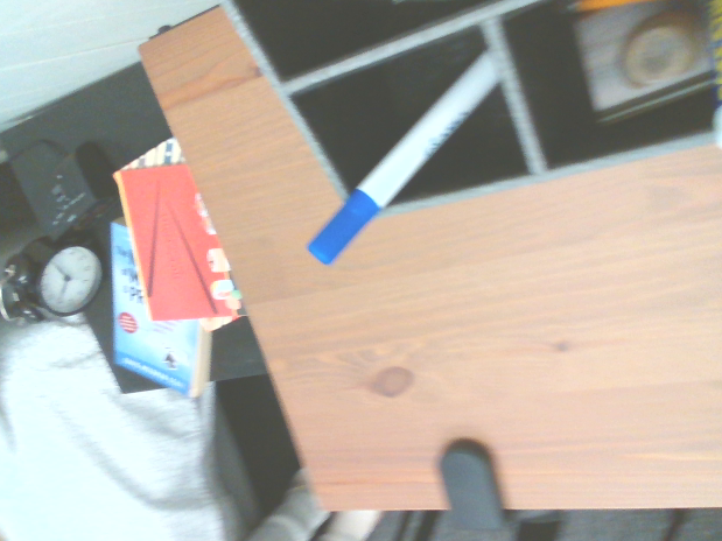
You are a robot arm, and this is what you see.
the point at [51, 271] z distance from camera	91.1 centimetres.
the point at [695, 254] z distance from camera	35.6 centimetres.
true distance the point at [62, 395] to the point at [51, 271]	28.9 centimetres.
distance from camera to the point at [84, 190]	85.7 centimetres.
